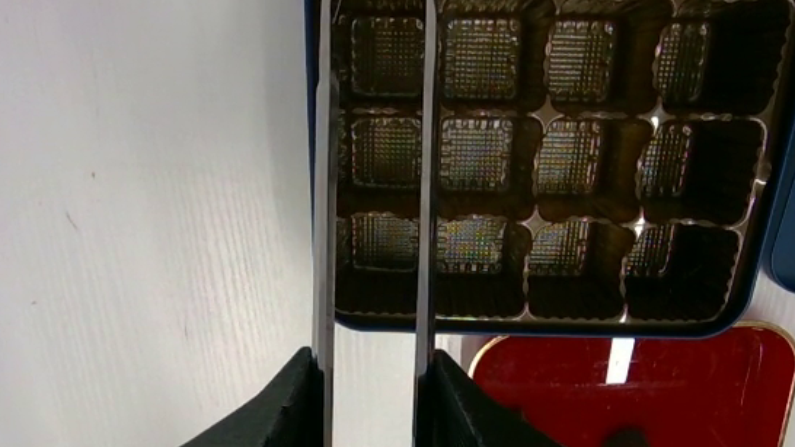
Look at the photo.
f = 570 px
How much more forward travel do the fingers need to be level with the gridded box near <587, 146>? 11.5 cm
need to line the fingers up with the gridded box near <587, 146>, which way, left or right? right
